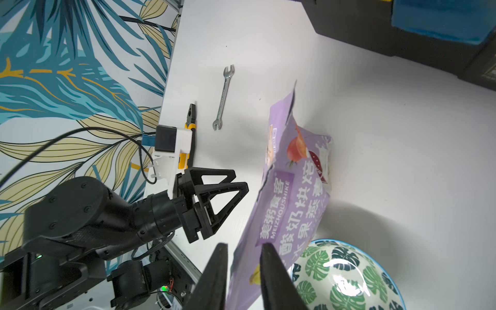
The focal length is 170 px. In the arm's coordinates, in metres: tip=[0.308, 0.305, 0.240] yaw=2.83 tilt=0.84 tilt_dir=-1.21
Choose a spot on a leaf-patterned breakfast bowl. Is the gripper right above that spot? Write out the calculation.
Leaf-patterned breakfast bowl: pixel (340, 280)
Going straight down, the gripper lands at: (244, 252)
Offset right in the picture ≈ 0.012 m
Offset up in the picture ≈ -0.100 m
Picture right, in the arm's axes = (cos(yaw), sin(yaw)) = (cos(2.83), sin(2.83)) = (-0.952, 0.307)
Picture up, in the arm's axes = (-sin(yaw), cos(yaw)) = (-0.307, -0.952)
Move = offset right * picture right + offset up * picture up = 0.012 * (-0.952, 0.307) + (-0.100) * (-0.307, -0.952) = (0.019, 0.099) m
Target = tip + move = (0.308, 0.305) + (0.019, 0.099) = (0.327, 0.404) m
Length of the move = sqrt(0.019^2 + 0.099^2) = 0.101 m
Lined up (within 0.02 m)? 0.101 >= 0.02, so no
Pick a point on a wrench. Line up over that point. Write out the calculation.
Wrench: pixel (228, 73)
Going straight down, the gripper lands at: (244, 252)
Offset right in the picture ≈ -0.200 m
Offset up in the picture ≈ 0.278 m
Picture right, in the arm's axes = (cos(yaw), sin(yaw)) = (cos(2.83), sin(2.83)) = (-0.952, 0.307)
Picture up, in the arm's axes = (-sin(yaw), cos(yaw)) = (-0.307, -0.952)
Move = offset right * picture right + offset up * picture up = -0.200 * (-0.952, 0.307) + 0.278 * (-0.307, -0.952) = (0.105, -0.326) m
Target = tip + move = (0.308, 0.305) + (0.105, -0.326) = (0.413, -0.021) m
Length of the move = sqrt(0.105^2 + (-0.326)^2) = 0.342 m
Lined up to begin with (within 0.02 m)? 0.342 >= 0.02, so no
